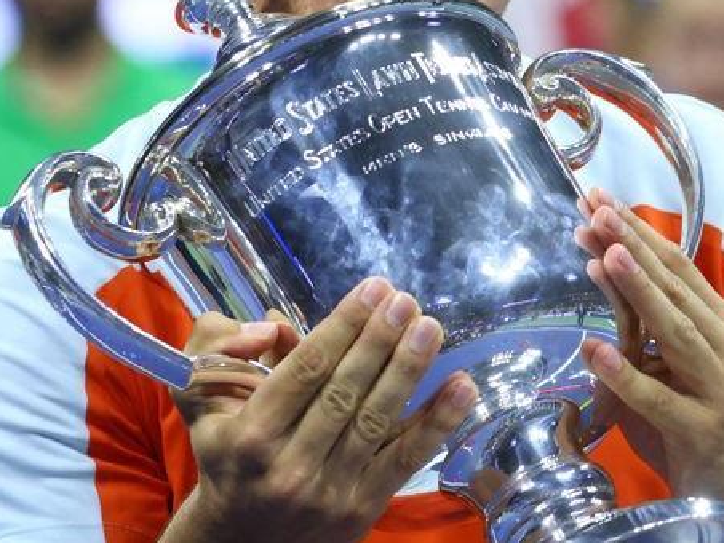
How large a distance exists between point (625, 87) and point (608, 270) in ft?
1.06

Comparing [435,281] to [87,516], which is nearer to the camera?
[435,281]

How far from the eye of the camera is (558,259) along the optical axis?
3.40 m

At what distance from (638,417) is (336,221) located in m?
0.26

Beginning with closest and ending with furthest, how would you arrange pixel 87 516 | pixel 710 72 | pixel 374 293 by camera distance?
pixel 374 293 < pixel 87 516 < pixel 710 72

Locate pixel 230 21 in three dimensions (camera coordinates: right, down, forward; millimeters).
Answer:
(-85, -163, 3679)

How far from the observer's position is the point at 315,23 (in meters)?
3.48

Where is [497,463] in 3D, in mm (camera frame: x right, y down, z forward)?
(83, 118, 3474)

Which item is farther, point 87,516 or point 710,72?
point 710,72

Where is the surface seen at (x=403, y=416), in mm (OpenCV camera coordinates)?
(24, 85, 3330)

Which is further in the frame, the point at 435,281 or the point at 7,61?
the point at 7,61

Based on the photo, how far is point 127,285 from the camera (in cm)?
419

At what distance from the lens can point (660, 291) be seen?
338cm

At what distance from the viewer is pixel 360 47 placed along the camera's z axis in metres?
3.48

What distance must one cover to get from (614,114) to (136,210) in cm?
92

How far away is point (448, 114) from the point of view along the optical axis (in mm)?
3495

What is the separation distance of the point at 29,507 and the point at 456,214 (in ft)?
2.34

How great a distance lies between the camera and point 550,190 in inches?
138

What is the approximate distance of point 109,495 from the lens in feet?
13.2

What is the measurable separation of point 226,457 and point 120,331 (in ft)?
0.35

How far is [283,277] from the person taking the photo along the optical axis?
3.45 m

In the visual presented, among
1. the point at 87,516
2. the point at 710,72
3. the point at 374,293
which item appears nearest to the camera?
the point at 374,293

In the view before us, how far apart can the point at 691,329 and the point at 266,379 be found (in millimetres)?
269
